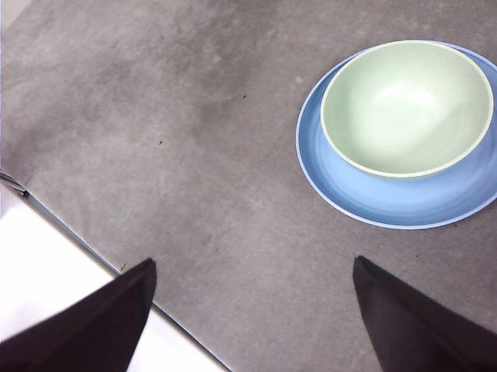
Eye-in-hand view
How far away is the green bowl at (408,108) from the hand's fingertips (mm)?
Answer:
300 mm, roughly.
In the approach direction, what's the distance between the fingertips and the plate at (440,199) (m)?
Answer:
Still 0.186 m.
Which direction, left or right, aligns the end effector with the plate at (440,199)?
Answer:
Looks like right.
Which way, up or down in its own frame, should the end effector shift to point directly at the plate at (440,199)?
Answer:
It's down in the gripper's frame.
